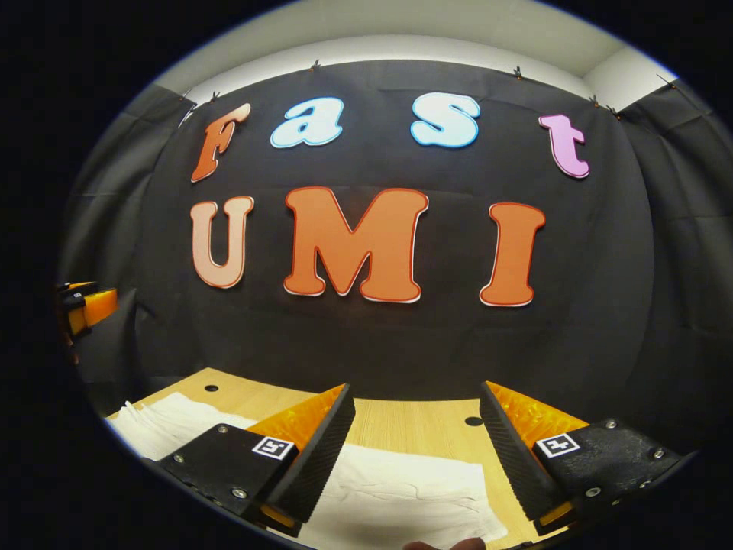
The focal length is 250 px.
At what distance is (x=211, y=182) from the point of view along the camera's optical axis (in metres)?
0.662

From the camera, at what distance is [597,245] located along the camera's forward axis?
49.7 cm

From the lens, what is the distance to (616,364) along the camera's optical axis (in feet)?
1.689

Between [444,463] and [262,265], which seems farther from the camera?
[262,265]

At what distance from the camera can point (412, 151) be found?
0.557 metres

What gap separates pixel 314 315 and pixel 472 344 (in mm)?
437

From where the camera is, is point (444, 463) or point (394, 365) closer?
point (444, 463)

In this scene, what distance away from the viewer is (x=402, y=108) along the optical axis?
1.775ft

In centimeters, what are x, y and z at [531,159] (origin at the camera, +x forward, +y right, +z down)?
(50.3, 41.9, -37.2)

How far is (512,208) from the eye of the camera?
536mm

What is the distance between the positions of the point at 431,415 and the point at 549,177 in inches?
33.16

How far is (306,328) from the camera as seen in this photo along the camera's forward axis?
680mm

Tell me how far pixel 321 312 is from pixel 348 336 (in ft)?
0.346

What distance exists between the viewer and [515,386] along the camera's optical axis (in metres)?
0.603

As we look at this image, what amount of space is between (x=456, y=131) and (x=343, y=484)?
0.960 metres

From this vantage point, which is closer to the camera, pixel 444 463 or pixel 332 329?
pixel 444 463

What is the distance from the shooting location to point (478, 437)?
48.2cm

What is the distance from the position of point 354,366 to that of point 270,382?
0.328 metres

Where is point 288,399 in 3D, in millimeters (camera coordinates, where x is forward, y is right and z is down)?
(695, -272, 443)

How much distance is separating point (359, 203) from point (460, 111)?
1.350 feet

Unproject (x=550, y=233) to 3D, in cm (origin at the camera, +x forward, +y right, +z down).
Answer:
(52.6, 47.4, -14.0)
